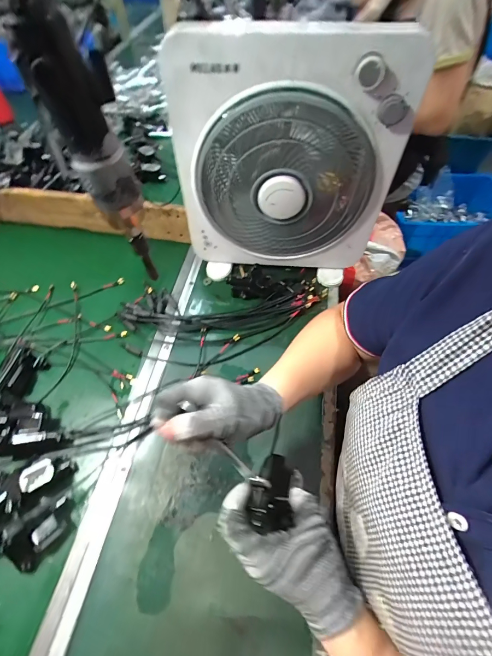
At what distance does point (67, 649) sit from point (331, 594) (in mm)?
310

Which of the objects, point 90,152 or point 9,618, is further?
point 9,618

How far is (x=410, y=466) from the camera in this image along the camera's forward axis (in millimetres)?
240

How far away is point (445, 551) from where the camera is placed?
0.677ft

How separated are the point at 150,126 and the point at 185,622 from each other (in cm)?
120.5

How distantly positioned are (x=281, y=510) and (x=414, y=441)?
148 millimetres

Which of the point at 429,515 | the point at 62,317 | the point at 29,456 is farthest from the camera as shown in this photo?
the point at 62,317

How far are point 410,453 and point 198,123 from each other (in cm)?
46.0

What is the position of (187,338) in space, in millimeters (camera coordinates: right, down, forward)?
(-104, 18, 565)

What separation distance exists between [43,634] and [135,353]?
0.362 meters

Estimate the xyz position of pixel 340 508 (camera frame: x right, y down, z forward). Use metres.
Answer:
(0.104, 0.199, 0.349)

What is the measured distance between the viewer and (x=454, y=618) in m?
0.197

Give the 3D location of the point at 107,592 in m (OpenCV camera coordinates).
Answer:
(-0.164, 0.313, 0.374)

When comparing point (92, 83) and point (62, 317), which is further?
point (62, 317)

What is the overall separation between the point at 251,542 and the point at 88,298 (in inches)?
21.38

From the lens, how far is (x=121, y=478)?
0.438 meters

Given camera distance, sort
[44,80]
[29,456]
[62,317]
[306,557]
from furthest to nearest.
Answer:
[62,317]
[29,456]
[306,557]
[44,80]

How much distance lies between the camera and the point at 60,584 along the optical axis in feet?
1.255

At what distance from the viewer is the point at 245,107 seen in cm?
41.1

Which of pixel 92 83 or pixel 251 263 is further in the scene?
pixel 251 263

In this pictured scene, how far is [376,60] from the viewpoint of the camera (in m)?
0.371

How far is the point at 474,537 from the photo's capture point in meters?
0.201

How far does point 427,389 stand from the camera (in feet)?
0.807
